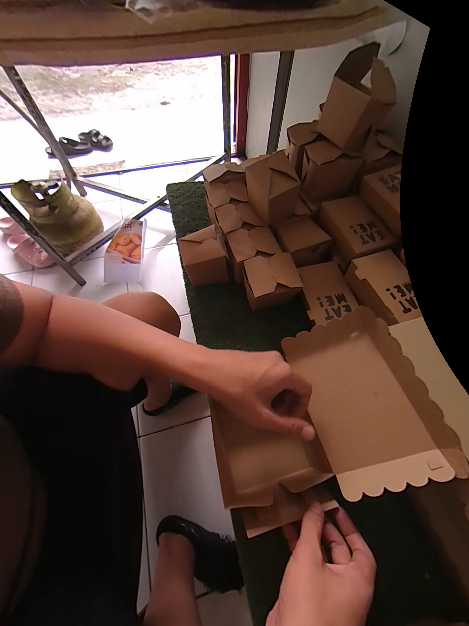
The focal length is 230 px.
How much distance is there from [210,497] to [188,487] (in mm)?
70

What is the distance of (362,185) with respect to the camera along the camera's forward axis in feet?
1.556

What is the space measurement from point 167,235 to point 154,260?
17.3 cm

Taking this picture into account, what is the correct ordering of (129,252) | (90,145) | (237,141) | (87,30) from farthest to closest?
(90,145) → (237,141) → (129,252) → (87,30)

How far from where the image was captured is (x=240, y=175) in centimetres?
54.1

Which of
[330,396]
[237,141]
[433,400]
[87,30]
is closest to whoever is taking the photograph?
[433,400]

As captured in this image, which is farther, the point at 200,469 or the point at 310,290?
the point at 200,469

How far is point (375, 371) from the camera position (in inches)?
12.33

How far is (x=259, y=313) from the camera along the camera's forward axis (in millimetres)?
480

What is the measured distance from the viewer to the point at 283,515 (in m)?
0.288

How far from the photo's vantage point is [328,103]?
44.5 centimetres

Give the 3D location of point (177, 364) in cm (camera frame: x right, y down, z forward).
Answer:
(-6.7, 6.0, 26.8)

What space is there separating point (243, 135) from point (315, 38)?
3.716ft

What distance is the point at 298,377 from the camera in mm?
289

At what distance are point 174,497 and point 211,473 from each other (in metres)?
0.118

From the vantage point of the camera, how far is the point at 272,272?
42.5 cm

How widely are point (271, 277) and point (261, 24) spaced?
1.467ft

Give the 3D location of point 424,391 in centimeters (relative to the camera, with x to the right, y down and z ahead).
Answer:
(22.5, 9.3, 27.3)

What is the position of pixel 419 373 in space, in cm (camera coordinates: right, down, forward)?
(22.5, 7.4, 28.0)

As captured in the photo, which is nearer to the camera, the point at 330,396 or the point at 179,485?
the point at 330,396

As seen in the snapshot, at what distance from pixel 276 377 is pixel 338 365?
120 millimetres

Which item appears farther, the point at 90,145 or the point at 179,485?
the point at 90,145

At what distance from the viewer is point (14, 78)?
921 mm
